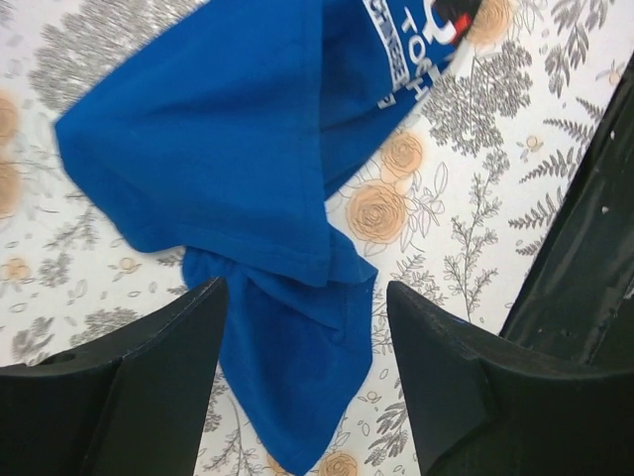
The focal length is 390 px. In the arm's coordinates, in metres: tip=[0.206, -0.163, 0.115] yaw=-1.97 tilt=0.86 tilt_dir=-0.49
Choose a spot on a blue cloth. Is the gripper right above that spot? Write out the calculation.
Blue cloth: pixel (212, 146)
Spot straight below the gripper: (298, 276)
Offset right in the image ≈ -0.040 m
Offset up in the image ≈ 0.061 m
Image right, in the arm's axes = (cos(yaw), sin(yaw)) = (cos(-1.97), sin(-1.97)) = (-0.389, -0.921)
Image up, in the arm's axes = (-sin(yaw), cos(yaw)) = (0.921, -0.389)
Move = offset right × image right + offset up × image up = -0.040 × (-0.389, -0.921) + 0.061 × (0.921, -0.389) = (0.072, 0.013) m
New position = tip + move = (0.206, -0.163) + (0.072, 0.013) = (0.278, -0.150) m
Distance to move = √(0.072² + 0.013²) = 0.073 m
Lined up (within 0.02 m)? 0.073 ≥ 0.02, so no
